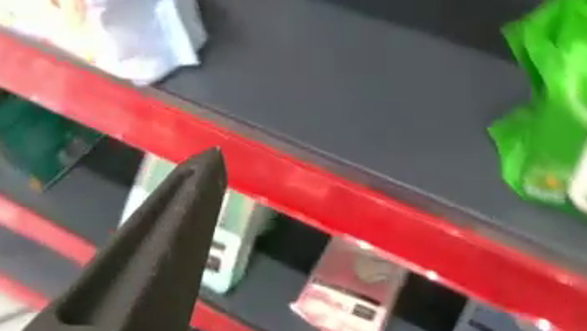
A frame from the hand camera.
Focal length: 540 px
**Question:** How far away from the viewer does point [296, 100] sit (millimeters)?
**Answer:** 368 millimeters

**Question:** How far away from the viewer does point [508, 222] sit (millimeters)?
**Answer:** 291 millimeters

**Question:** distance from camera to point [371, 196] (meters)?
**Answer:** 0.316 meters

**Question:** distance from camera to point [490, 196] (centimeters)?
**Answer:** 30.4 centimeters

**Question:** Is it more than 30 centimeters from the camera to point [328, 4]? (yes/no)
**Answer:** yes

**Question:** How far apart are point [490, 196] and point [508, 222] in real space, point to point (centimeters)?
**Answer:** 2.0 centimeters

